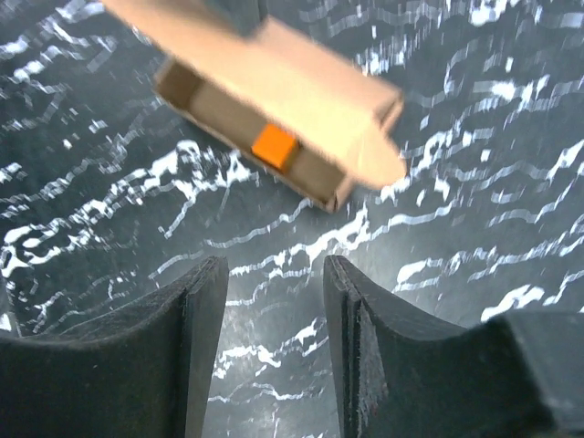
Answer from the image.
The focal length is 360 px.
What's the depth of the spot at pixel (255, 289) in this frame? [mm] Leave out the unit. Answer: 308
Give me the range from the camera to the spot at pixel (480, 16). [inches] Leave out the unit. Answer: 13.1
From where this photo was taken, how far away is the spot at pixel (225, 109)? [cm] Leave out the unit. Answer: 34.0
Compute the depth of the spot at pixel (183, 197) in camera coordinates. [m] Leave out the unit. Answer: 0.328
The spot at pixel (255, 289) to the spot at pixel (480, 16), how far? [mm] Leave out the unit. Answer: 327
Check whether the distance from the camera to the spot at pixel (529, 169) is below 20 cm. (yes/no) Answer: no
